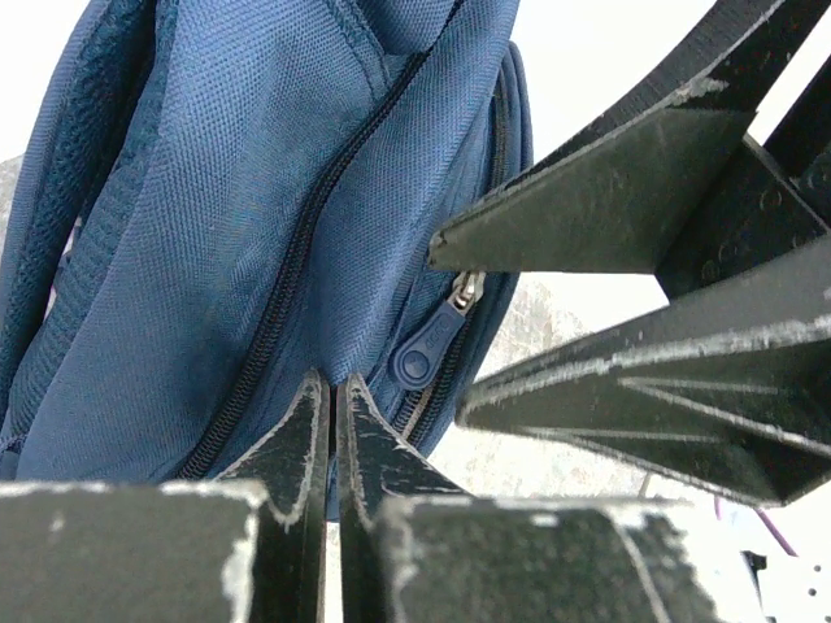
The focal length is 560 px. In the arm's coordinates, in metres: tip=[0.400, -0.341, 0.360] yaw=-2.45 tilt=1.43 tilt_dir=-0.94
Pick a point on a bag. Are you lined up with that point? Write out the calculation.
Bag: at (270, 135)
Going straight down, the gripper lands at: (335, 383)
Error right in the image ≈ -0.032 m
Error up in the image ≈ 0.032 m
Image right, in the arm's axes = (cos(yaw), sin(yaw)) = (cos(-2.45), sin(-2.45)) = (-0.770, -0.638)
Image up, in the arm's axes = (-sin(yaw), cos(yaw)) = (0.638, -0.770)
Move = error right × image right + error up × image up = -0.032 × (-0.770, -0.638) + 0.032 × (0.638, -0.770) = (0.045, -0.004) m
New position = tip + move = (0.400, -0.341) + (0.045, -0.004) = (0.445, -0.345) m
Distance to move = √(0.045² + (-0.004)²) = 0.045 m
Lined up (within 0.02 m)? 0.045 ≥ 0.02, so no
